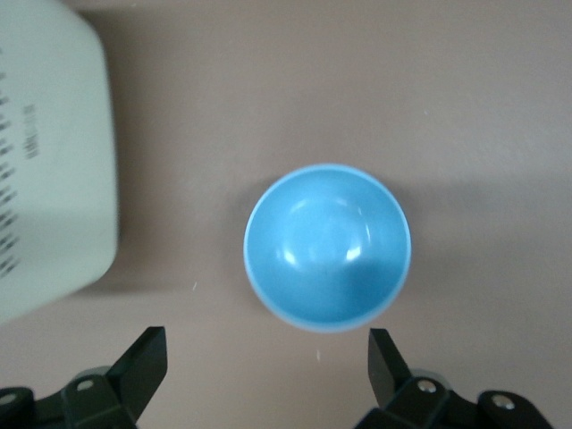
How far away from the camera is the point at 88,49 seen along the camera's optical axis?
0.900ft

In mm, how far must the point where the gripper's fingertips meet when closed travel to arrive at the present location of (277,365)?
201

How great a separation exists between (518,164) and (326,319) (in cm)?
23.5

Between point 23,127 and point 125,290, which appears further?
point 125,290

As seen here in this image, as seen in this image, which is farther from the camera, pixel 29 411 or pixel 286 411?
pixel 286 411

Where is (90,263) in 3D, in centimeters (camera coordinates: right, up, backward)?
(-16.0, -3.6, -27.7)

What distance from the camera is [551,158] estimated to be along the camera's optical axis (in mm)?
327

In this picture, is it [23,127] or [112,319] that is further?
[112,319]

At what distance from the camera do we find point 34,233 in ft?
0.693

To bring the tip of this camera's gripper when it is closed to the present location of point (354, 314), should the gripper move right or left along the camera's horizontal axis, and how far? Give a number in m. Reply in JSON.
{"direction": "right", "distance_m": 0.067}

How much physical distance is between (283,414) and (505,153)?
337 millimetres

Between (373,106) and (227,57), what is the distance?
0.144m

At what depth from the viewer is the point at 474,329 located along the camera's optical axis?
34.2 cm

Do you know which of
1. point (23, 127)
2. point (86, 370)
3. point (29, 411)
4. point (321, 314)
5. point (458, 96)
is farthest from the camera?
point (86, 370)

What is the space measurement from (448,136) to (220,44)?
0.758ft

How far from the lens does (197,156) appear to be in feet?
1.081

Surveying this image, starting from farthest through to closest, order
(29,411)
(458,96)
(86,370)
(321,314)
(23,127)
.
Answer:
1. (86,370)
2. (458,96)
3. (321,314)
4. (23,127)
5. (29,411)

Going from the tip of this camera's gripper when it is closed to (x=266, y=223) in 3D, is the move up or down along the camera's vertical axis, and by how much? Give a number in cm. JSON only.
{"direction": "up", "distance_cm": 5.7}

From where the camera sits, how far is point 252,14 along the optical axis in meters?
0.319

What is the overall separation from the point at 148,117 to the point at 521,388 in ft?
1.490

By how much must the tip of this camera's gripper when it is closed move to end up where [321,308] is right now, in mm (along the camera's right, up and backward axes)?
(39, -18, -143)

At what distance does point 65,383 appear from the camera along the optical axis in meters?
0.349

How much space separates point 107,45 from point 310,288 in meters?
0.295

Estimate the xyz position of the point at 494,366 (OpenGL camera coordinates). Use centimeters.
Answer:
(20.7, -14.9, -34.4)

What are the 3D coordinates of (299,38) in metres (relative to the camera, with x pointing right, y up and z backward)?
(0.010, 0.167, -0.320)

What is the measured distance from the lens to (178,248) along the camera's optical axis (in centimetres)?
33.7

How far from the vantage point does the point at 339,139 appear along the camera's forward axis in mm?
328
